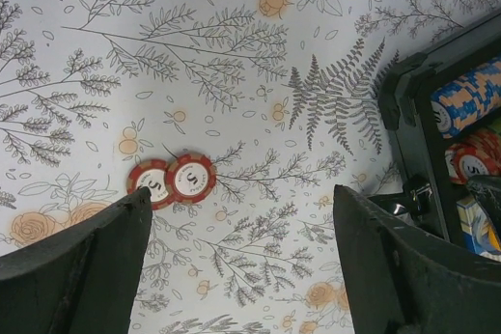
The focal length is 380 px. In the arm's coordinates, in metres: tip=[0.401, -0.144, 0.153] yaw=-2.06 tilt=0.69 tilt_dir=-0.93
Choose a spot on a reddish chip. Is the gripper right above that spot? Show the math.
Reddish chip: at (192, 174)
Spot straight below the gripper: (179, 131)
Gap right in the picture ~ 0.008 m
Gap up in the picture ~ -0.033 m
Picture right, in the arm's axes = (cos(yaw), sin(yaw)) = (cos(-2.06), sin(-2.06)) = (-0.470, -0.883)
Picture up, in the arm's axes = (-sin(yaw), cos(yaw)) = (0.883, -0.470)
Move = gap right * picture right + gap up * picture up = 0.008 * (-0.470, -0.883) + (-0.033) * (0.883, -0.470) = (-0.033, 0.008) m
Target = tip + move = (0.401, -0.144) + (-0.033, 0.008) = (0.368, -0.136) m
Length of the move = sqrt((-0.033)**2 + 0.008**2) = 0.034 m
Lined up (within 0.02 m)? 0.034 >= 0.02, so no
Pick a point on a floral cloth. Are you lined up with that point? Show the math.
Floral cloth: at (106, 43)
Spot straight below the gripper: (179, 131)
Gap right in the picture ~ -0.045 m
Gap up in the picture ~ 0.062 m
Picture right, in the arm's axes = (cos(yaw), sin(yaw)) = (cos(-2.06), sin(-2.06)) = (-0.470, -0.883)
Picture up, in the arm's axes = (-sin(yaw), cos(yaw)) = (0.883, -0.470)
Move = gap right * picture right + gap up * picture up = -0.045 * (-0.470, -0.883) + 0.062 * (0.883, -0.470) = (0.076, 0.011) m
Target = tip + move = (0.401, -0.144) + (0.076, 0.011) = (0.477, -0.133) m
Length of the move = sqrt(0.076**2 + 0.011**2) = 0.077 m
Lined up (within 0.02 m)? 0.077 >= 0.02, so no
